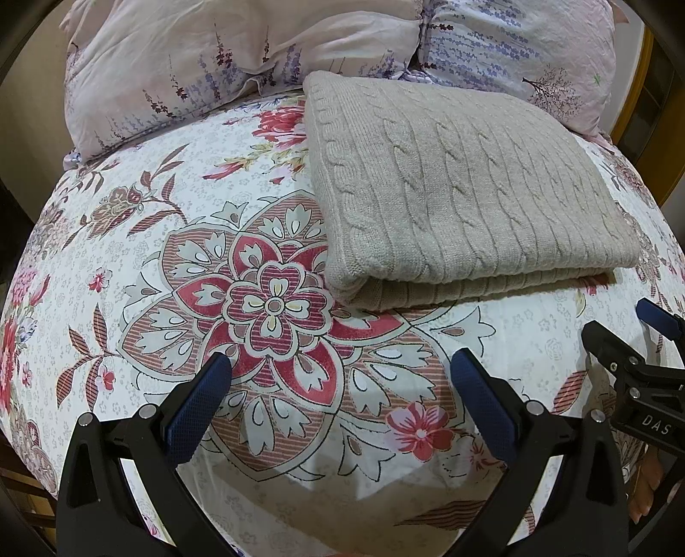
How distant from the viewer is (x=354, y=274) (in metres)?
0.091

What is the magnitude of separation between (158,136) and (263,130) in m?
0.165

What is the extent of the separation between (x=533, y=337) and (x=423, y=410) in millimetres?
67

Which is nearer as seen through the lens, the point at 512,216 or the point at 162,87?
the point at 512,216

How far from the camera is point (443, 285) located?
111 millimetres

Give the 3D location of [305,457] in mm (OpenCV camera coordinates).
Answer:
(-15, 72, 88)

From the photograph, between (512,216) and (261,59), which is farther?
(261,59)

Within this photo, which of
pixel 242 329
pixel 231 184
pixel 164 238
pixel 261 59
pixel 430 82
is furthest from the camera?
pixel 430 82

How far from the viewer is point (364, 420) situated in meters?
0.095

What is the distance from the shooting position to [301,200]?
16.0cm

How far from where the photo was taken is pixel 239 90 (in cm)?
24.6

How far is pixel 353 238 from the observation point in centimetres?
9.4

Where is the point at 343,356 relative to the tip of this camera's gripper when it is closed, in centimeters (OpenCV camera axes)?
(0.1, -0.1, -2.1)

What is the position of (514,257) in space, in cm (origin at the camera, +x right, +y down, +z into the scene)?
(7.8, -1.0, 10.2)

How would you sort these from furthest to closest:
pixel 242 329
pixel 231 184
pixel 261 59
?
1. pixel 261 59
2. pixel 231 184
3. pixel 242 329

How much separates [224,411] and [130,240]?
5.78 inches

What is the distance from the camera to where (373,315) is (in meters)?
0.119

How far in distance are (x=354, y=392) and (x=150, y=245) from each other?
0.523ft

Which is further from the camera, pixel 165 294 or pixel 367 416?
pixel 165 294

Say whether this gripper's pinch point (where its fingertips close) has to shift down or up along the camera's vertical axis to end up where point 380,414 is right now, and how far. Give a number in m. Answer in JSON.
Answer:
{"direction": "down", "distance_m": 0.020}

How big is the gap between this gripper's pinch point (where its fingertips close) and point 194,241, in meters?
0.109

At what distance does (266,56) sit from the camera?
21.2 centimetres

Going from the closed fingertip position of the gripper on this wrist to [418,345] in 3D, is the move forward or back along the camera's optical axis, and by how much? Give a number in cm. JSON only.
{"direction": "back", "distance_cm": 2.0}

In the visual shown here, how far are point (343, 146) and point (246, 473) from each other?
0.151 meters

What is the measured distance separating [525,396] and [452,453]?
4.2 cm

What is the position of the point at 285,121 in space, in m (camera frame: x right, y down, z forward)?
(-0.055, -0.150, 0.219)

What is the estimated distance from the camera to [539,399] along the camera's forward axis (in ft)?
0.289
